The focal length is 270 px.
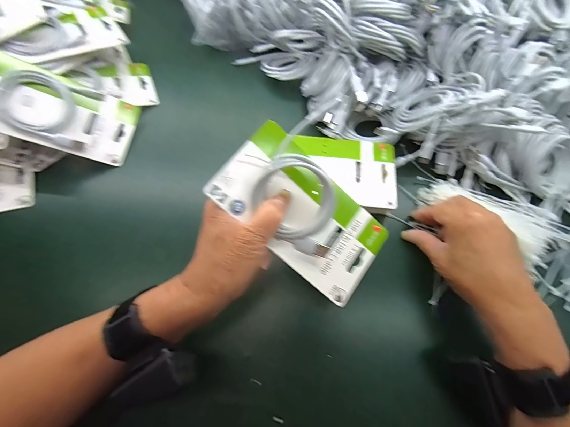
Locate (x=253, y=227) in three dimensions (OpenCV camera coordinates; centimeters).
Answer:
(-2.8, 1.2, 24.8)

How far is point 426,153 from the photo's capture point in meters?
0.349

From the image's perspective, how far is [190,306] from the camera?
24.5 cm

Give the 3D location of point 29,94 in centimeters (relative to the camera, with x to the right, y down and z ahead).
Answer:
(-33.3, -15.6, 36.6)

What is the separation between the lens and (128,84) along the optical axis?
1.459 ft

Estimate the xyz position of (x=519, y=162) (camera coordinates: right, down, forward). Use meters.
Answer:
(0.312, -0.068, 0.347)

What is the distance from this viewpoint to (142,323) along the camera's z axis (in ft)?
0.800

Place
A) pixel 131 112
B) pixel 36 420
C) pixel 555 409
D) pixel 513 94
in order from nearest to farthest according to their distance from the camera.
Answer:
1. pixel 555 409
2. pixel 36 420
3. pixel 513 94
4. pixel 131 112

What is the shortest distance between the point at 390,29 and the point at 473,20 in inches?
4.94

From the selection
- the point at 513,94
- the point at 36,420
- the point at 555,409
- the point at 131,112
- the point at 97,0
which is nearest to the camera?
the point at 555,409

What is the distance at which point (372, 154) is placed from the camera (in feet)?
1.223

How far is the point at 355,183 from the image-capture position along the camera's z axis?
36.0 centimetres

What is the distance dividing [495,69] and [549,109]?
0.343 feet

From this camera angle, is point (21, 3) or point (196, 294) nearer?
point (196, 294)

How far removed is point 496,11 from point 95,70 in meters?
0.583

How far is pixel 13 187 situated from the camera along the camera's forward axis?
0.394m

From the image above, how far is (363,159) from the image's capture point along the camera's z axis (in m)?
0.369

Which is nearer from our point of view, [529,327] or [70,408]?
[529,327]

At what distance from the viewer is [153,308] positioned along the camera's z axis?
0.246m

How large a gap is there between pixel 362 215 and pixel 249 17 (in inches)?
14.01

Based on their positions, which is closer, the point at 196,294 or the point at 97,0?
the point at 196,294

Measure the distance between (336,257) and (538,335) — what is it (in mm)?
182

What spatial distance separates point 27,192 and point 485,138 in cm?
61.9
